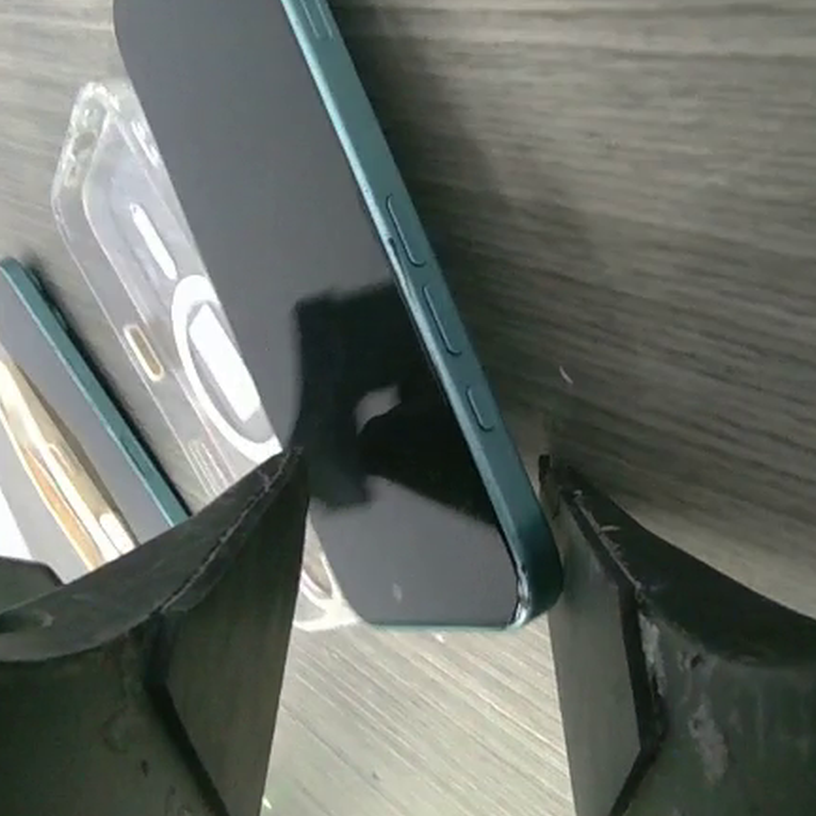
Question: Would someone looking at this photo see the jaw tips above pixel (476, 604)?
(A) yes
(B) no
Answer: (A)

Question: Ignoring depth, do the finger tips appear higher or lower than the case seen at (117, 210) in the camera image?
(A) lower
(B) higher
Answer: (A)

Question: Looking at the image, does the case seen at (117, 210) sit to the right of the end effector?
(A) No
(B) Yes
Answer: (A)

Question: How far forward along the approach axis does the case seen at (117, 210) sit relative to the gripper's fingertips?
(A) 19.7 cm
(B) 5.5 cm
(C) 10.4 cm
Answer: (C)

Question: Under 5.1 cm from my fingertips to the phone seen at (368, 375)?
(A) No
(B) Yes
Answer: (B)

